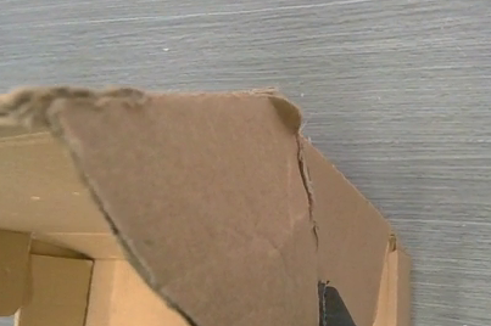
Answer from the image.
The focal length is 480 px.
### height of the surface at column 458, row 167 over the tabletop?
approximately 0.0 cm

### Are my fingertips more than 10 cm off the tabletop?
yep

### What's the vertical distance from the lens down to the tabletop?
approximately 32.0 cm

